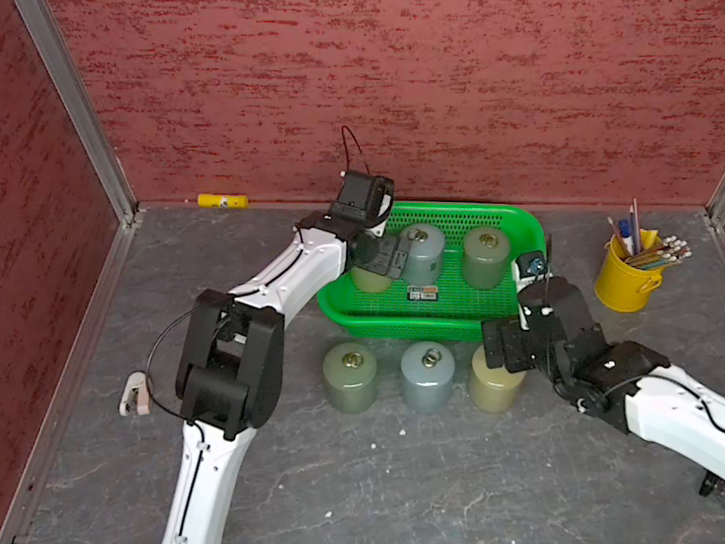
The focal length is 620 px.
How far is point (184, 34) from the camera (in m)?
0.982
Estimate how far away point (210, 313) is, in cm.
62.1
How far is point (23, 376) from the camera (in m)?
0.942
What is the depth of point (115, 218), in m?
1.256
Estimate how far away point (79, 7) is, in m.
0.952
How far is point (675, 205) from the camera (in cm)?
126.3
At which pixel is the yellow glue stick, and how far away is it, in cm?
(227, 200), 124.6 cm
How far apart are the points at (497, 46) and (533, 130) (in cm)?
19.0
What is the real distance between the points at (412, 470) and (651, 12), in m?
0.779
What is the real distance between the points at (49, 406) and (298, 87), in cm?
67.0
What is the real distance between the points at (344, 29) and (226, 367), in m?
0.585
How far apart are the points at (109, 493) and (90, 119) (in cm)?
62.5
